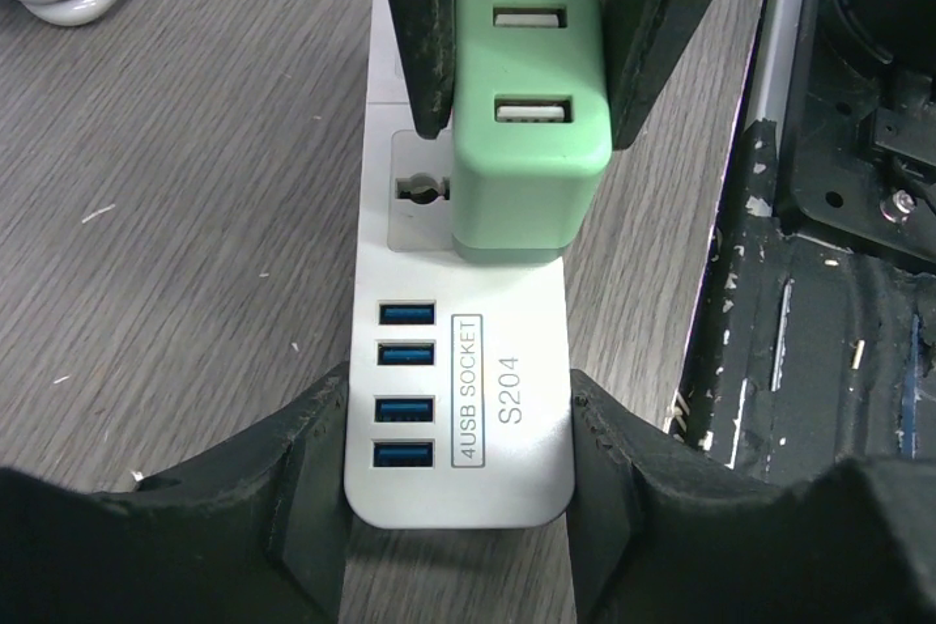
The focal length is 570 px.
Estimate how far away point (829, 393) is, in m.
0.170
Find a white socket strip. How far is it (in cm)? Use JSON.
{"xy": [502, 428], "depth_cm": 11.9}
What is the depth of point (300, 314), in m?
0.158
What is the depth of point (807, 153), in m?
0.191
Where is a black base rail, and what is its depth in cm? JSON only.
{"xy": [855, 325], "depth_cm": 17.9}
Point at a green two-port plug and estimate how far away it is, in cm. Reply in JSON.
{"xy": [522, 165], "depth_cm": 8.9}
